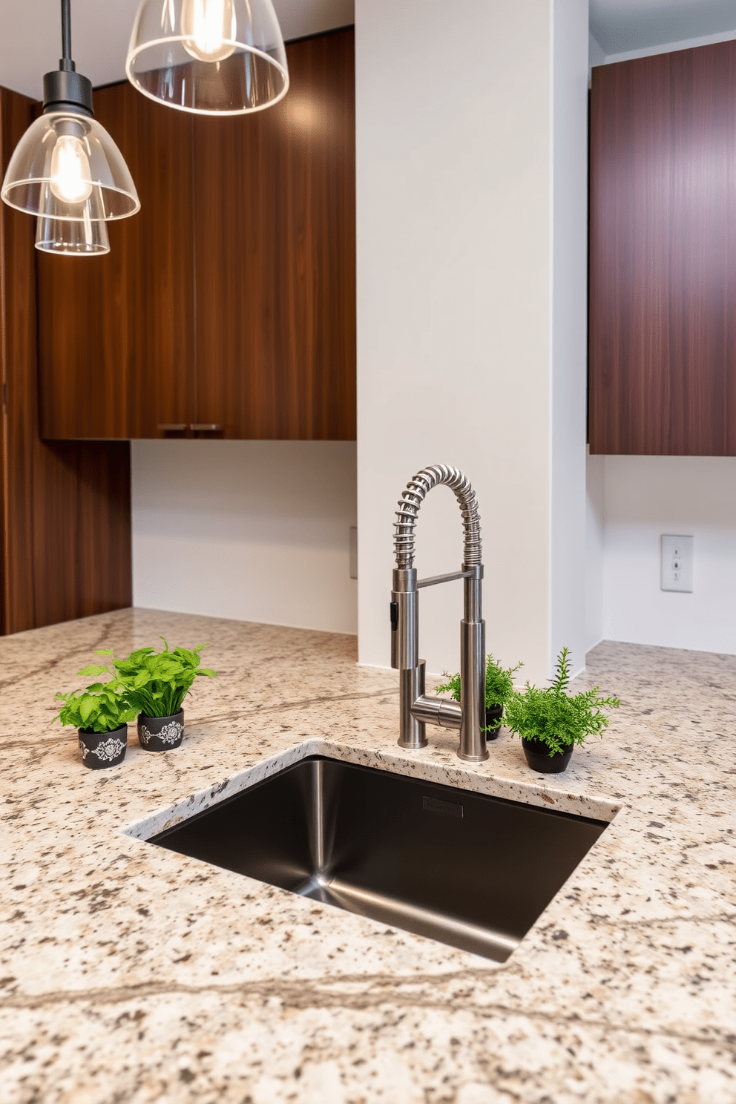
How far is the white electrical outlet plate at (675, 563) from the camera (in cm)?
186.4
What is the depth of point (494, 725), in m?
1.318
